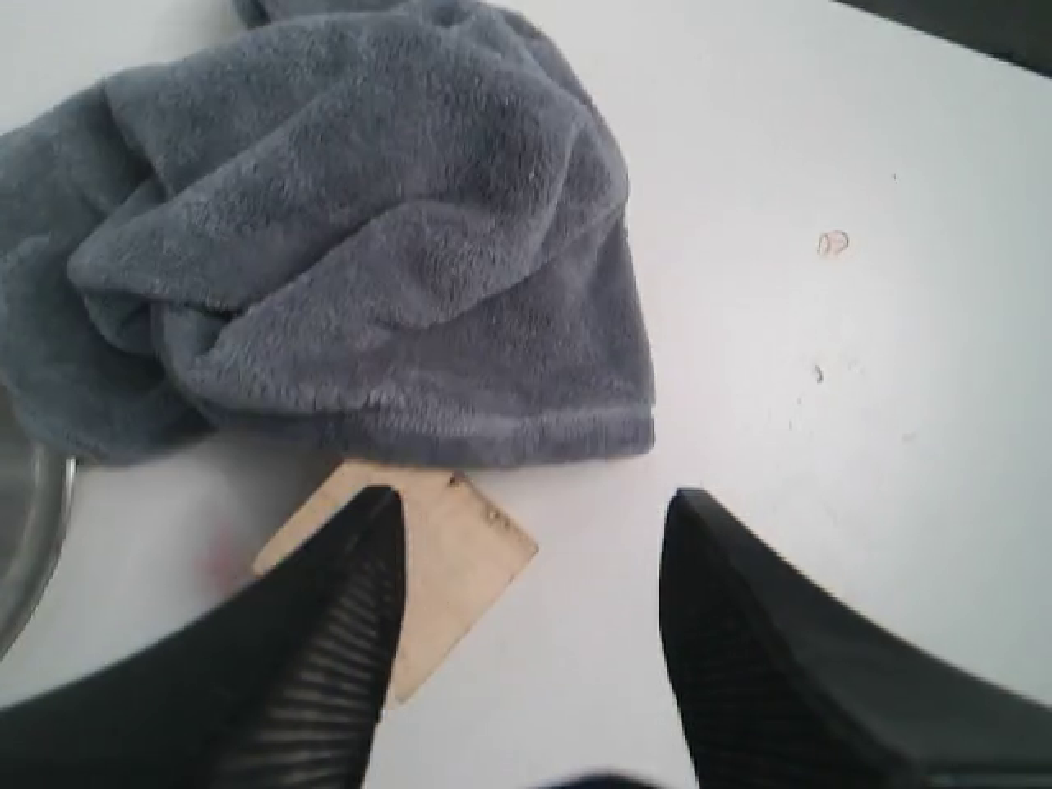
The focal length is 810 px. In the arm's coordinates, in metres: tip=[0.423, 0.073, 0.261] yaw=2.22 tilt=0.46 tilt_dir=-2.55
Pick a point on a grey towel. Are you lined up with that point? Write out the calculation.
Grey towel: at (334, 229)
Going straight down, the gripper lands at: (500, 488)
Gap right in the image ≈ -0.068 m
Gap up in the image ≈ 0.102 m
Image right, in the arm's axes = (cos(yaw), sin(yaw)) = (cos(2.22), sin(2.22)) = (-0.605, 0.797)
Image up, in the arm's axes = (-sin(yaw), cos(yaw)) = (-0.797, -0.605)
Move = gap right × image right + gap up × image up = -0.068 × (-0.605, 0.797) + 0.102 × (-0.797, -0.605) = (-0.040, -0.116) m
Target = tip + move = (0.423, 0.073) + (-0.040, -0.116) = (0.383, -0.043) m
Distance to move = √((-0.040)² + (-0.116)²) = 0.123 m
Lined up (within 0.02 m)? 0.123 ≥ 0.02, so no
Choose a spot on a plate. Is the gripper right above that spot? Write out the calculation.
Plate: at (35, 472)
Going straight down, the gripper lands at: (500, 488)
Gap right in the image ≈ -0.218 m
Gap up in the image ≈ 0.004 m
Image right, in the arm's axes = (cos(yaw), sin(yaw)) = (cos(2.22), sin(2.22)) = (-0.605, 0.797)
Image up, in the arm's axes = (-sin(yaw), cos(yaw)) = (-0.797, -0.605)
Move = gap right × image right + gap up × image up = -0.218 × (-0.605, 0.797) + 0.004 × (-0.797, -0.605) = (0.129, -0.176) m
Target = tip + move = (0.423, 0.073) + (0.129, -0.176) = (0.552, -0.103) m
Distance to move = √(0.129² + (-0.176)²) = 0.218 m
Lined up (within 0.02 m)? 0.218 ≥ 0.02, so no
